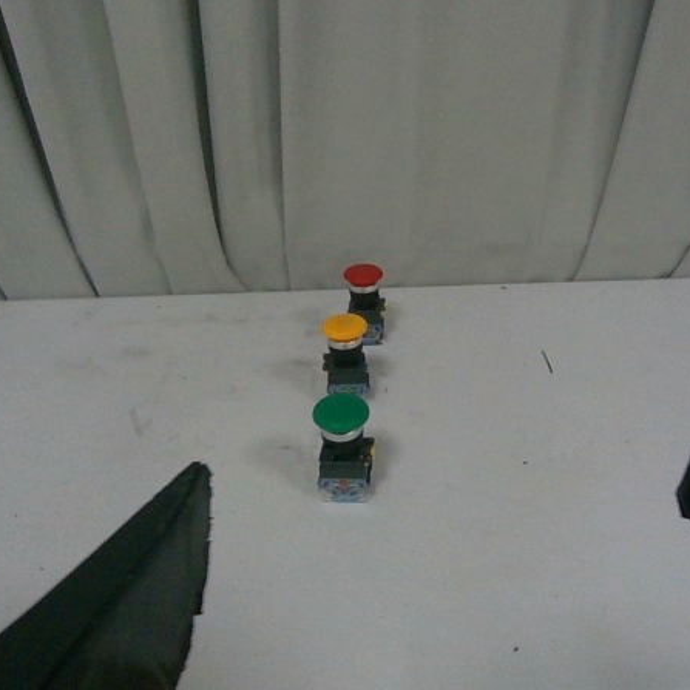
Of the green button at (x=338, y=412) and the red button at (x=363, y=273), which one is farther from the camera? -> The red button
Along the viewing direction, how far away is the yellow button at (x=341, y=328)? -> 50.4 cm
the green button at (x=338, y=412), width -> 3.7 cm
